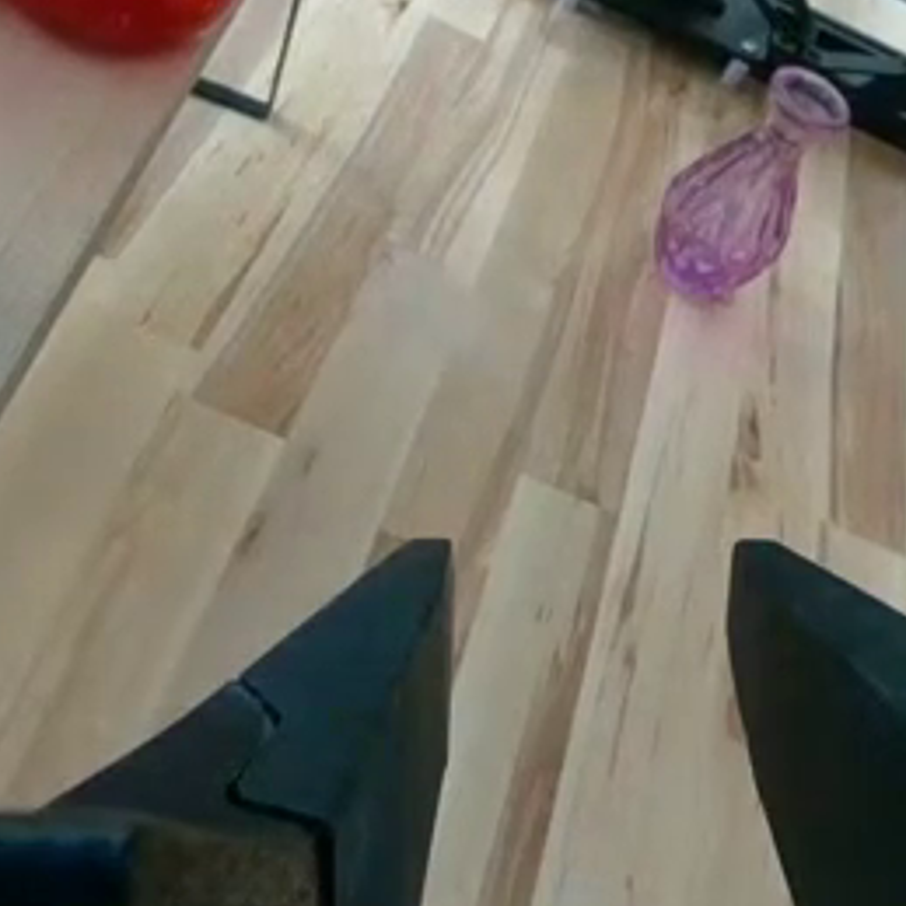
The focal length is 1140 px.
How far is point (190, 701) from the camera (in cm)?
35.5
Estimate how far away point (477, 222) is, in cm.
52.9
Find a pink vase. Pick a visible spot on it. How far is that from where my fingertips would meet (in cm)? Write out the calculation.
Where the fingertips would meet: pixel (609, 593), depth ≈ 11.0 cm
Pink vase: pixel (725, 208), depth ≈ 51.7 cm
Ahead = object depth - fingertip depth = 51.7 - 11.0 = 40.7 cm
Right of the fingertips ≈ 9.1 cm
Down from the fingertips ≈ -10.4 cm
Distance = √(ahead² + right² + down²) = √(40.7² + 9.1² + (-10.4)²) = 43.0 cm
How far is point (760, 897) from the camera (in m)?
0.384
